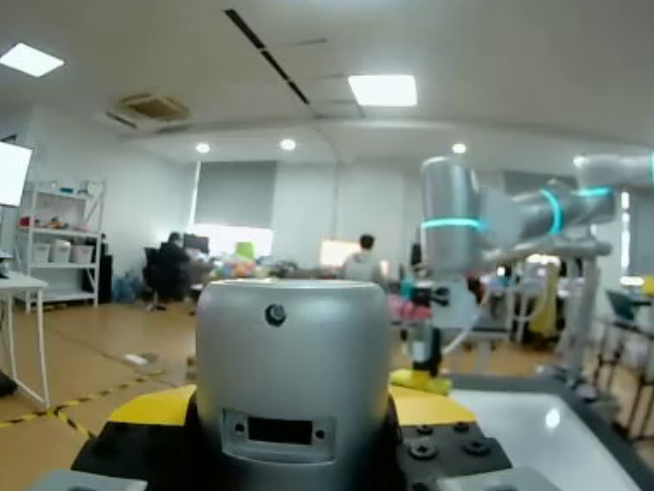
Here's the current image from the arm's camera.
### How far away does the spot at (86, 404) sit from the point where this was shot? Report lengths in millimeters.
It's roughly 1656 mm from the lens.

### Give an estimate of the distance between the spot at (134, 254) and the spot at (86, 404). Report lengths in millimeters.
approx 3703 mm

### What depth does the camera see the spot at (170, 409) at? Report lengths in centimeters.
Its depth is about 8.4 cm.

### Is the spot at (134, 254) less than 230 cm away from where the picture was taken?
nope

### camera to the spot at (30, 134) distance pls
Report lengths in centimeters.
331.7 cm or so.

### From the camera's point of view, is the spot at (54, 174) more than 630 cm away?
nope

